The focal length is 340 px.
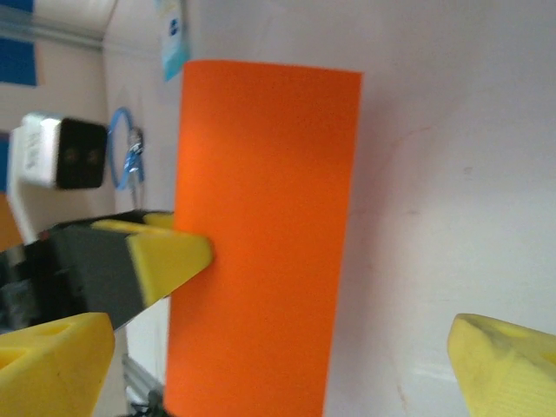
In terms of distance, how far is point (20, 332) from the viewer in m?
0.078

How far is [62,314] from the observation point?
0.171 meters

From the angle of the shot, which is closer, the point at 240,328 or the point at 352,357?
the point at 240,328

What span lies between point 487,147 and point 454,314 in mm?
83

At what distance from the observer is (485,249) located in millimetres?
158

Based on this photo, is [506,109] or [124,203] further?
[124,203]

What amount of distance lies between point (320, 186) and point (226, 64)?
2.95 inches

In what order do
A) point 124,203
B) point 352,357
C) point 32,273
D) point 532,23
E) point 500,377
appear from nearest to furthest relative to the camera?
point 500,377 < point 532,23 < point 32,273 < point 352,357 < point 124,203

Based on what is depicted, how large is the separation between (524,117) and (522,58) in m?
0.025

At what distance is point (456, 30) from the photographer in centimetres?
16.3

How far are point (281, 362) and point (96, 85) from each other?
829mm

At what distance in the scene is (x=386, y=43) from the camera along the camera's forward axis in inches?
7.64

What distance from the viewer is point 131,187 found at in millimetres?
619

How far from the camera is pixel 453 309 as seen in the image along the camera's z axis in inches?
6.75

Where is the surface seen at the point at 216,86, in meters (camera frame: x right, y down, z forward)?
(-0.029, -0.059, 0.165)

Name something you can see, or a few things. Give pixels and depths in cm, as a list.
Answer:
- orange paper [264,234]: 16.9 cm

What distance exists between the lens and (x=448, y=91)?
0.168 metres

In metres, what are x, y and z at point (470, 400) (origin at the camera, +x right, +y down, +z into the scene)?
(0.049, 0.048, 0.085)
